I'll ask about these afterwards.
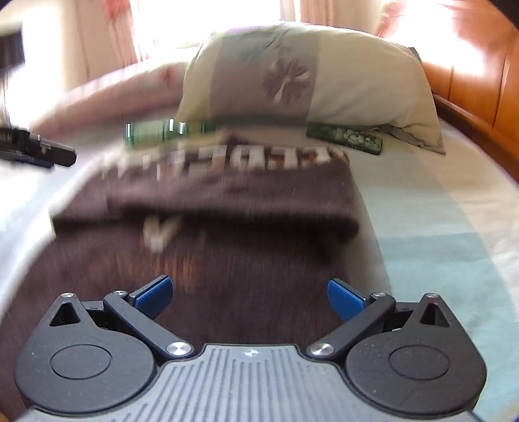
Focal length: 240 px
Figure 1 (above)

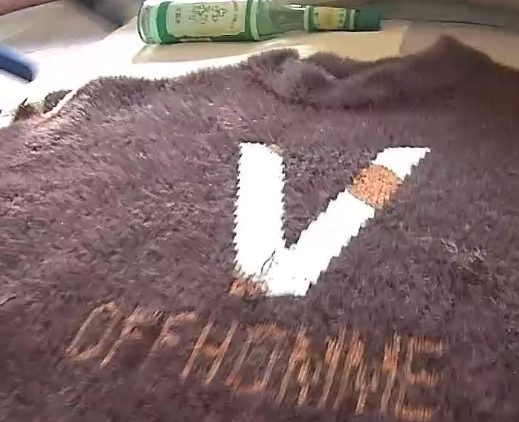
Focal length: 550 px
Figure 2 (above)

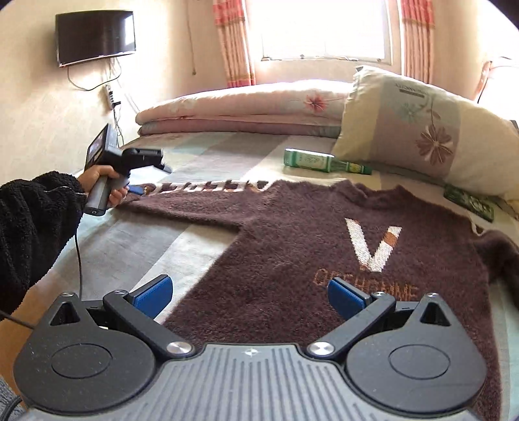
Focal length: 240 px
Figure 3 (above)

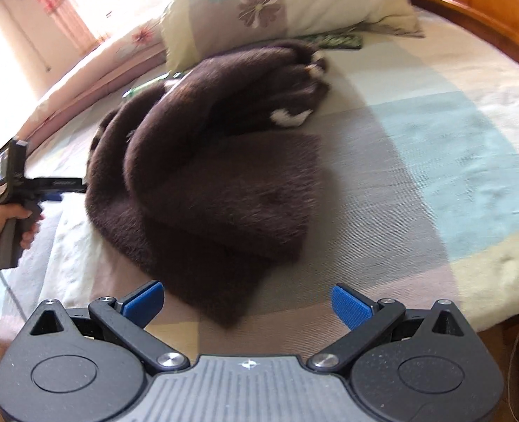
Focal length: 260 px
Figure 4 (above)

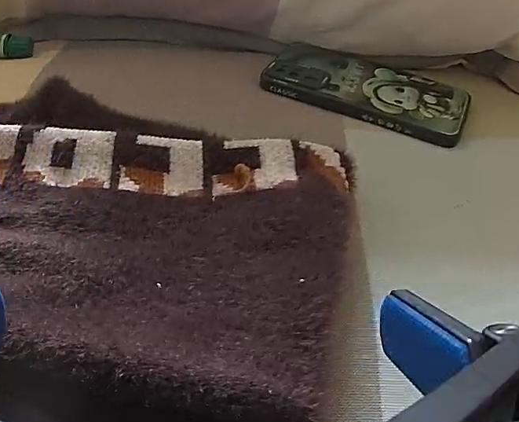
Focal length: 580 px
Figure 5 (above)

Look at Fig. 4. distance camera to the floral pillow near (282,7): 46.9 cm
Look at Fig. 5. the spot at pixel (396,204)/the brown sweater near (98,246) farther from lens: the spot at pixel (396,204)
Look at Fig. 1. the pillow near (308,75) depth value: 45.7 cm
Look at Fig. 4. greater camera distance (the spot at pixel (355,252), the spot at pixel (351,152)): the spot at pixel (351,152)
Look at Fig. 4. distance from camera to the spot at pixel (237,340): 20.4 cm
